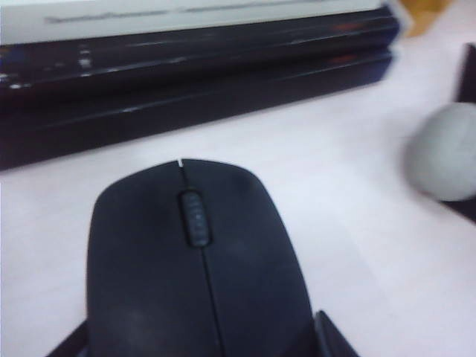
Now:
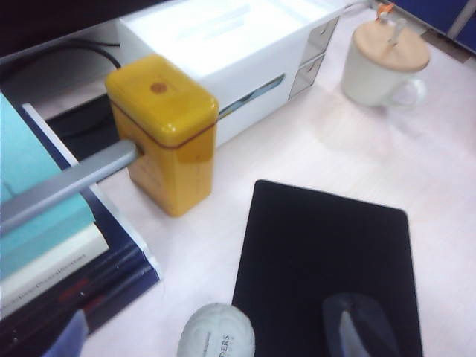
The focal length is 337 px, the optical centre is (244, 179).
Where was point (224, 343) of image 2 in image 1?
out of view
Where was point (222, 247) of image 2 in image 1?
[435, 82]
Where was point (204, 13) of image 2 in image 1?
out of view
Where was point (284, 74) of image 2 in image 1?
out of view
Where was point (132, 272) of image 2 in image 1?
[379, 49]
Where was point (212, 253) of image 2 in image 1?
[426, 82]
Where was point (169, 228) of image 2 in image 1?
hidden
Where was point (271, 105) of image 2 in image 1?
out of view
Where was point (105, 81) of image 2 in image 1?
out of view
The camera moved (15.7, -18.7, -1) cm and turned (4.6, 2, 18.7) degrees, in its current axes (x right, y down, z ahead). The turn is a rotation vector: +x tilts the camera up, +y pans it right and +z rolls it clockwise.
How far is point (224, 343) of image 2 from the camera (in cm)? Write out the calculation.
Match in image 1: out of view, so can't triangulate
Depth by eye ≈ 24.9 cm
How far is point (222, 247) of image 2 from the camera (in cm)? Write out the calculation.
Match in image 1: (435, 82)
Lens distortion: small
Without the rotation = (435, 82) rotated by (-4.6, -2, -18.7) degrees = (380, 60)
Parallax in y = 60 - 247 = -187 px
Pixels from centre = 60 - 179 = -119 px
Depth = (focal length * move down - pixels from centre * move ahead) / parallax = (337 * (-18.7) - (-119) * (-1)) / (-187) = (-6301.9 - 119) / (-187) = -6420.9 / (-187) = 34.3 cm
